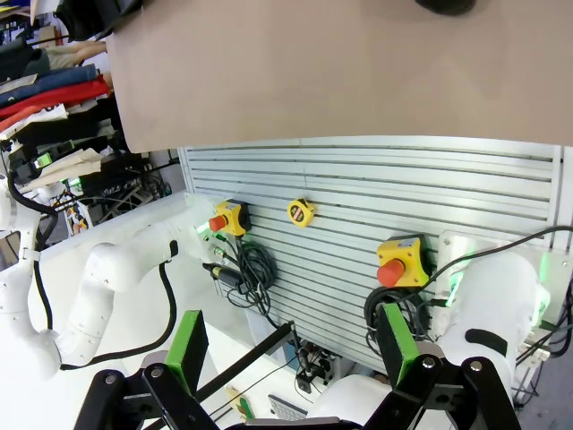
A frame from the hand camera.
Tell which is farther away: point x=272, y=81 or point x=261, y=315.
point x=261, y=315
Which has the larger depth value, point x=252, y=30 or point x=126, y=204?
point x=126, y=204
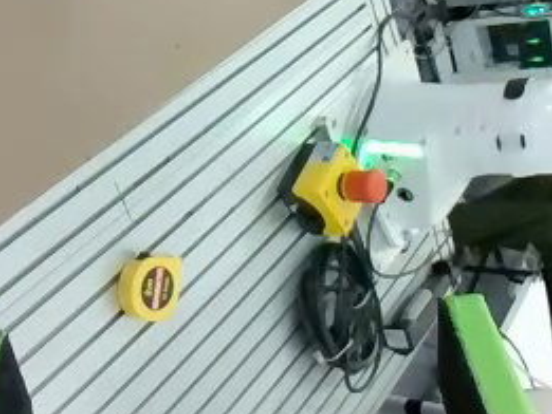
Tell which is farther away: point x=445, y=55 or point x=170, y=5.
point x=445, y=55
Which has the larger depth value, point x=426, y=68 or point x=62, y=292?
point x=426, y=68
